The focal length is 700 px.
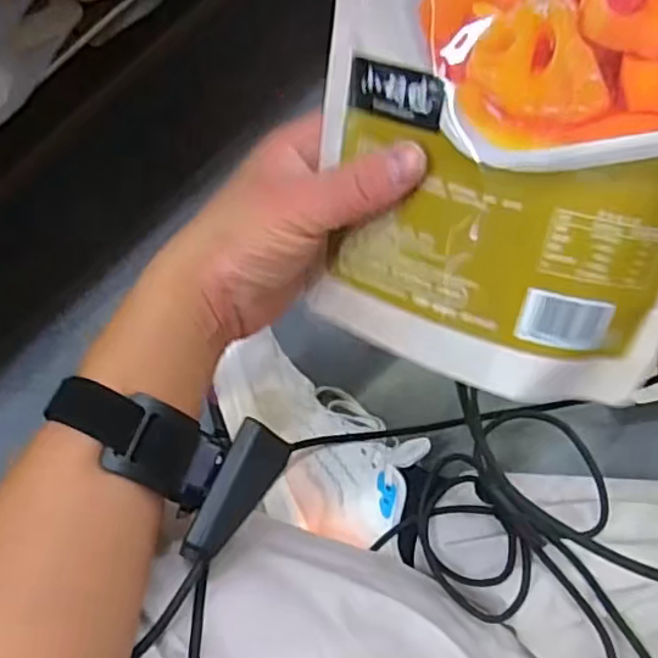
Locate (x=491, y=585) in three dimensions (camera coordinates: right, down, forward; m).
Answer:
(0.102, 0.162, 0.411)

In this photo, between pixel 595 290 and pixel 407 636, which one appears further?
pixel 407 636

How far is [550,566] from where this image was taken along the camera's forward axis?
390mm

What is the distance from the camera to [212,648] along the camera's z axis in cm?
30.8

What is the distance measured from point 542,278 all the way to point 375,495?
9.04 inches

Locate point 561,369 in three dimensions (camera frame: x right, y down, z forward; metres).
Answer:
(0.102, 0.021, 0.308)

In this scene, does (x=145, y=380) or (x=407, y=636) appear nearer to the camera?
(x=145, y=380)

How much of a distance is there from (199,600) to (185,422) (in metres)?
0.09

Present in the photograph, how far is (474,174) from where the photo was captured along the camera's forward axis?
0.957ft

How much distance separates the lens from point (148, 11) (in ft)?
1.68

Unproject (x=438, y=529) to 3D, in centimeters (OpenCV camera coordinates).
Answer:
(7.3, 13.7, 44.9)

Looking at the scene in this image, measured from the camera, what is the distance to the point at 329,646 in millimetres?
338

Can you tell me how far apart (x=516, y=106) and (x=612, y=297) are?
0.275 feet

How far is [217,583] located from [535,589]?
194 mm

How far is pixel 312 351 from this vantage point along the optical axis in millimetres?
575

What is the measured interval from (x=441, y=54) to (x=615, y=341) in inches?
5.29

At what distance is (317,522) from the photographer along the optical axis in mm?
465

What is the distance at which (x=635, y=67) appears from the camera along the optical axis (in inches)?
10.67

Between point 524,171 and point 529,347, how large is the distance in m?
0.07

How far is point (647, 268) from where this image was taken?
0.952 ft
